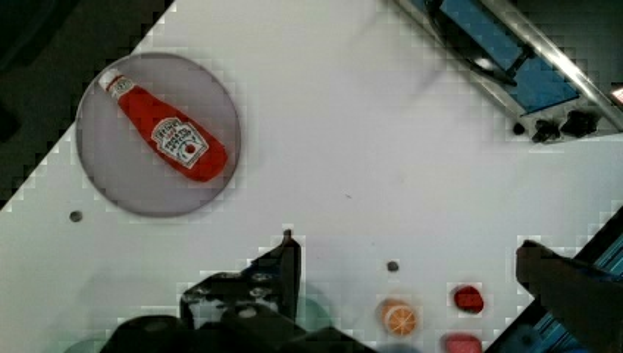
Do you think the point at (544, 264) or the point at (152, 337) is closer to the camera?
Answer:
point at (152, 337)
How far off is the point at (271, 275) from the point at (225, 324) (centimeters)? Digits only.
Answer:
2.5
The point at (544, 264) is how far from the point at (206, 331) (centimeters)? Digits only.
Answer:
11.1
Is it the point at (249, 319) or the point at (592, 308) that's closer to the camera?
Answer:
point at (249, 319)
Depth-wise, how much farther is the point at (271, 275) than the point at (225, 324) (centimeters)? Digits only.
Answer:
2.3
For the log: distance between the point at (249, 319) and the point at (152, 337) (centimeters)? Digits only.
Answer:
2.0
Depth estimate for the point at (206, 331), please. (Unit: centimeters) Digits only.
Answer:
10.5
